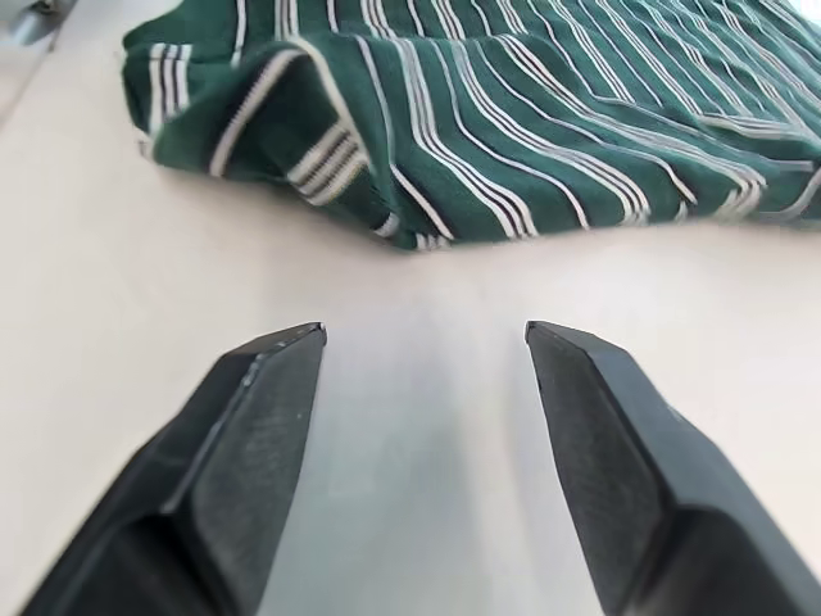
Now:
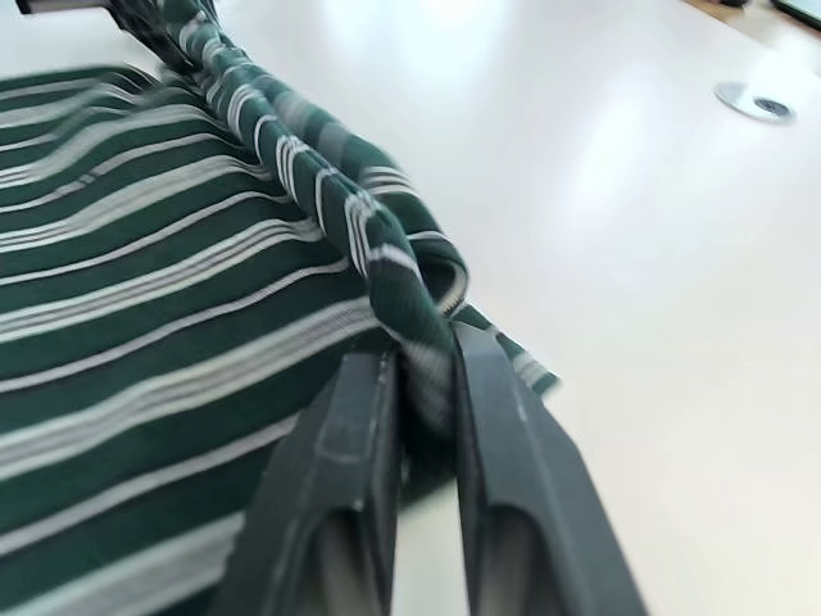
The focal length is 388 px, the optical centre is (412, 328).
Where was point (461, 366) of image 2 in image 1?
on the gripper
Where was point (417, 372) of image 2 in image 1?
moved
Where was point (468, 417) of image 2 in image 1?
on the gripper
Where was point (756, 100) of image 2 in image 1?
out of view
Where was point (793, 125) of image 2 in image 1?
out of view
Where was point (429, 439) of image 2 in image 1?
on the gripper
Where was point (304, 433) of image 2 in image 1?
on the gripper
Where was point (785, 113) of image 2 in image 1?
out of view
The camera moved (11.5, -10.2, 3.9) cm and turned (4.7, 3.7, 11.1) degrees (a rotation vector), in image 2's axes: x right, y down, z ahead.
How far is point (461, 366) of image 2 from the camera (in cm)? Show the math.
Same point in image 1: it moves with the camera, so can't triangulate
Depth by eye ≈ 7.2 cm
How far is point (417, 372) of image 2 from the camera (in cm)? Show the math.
Same point in image 1: it moved, so can't triangulate
Depth by eye ≈ 7.8 cm
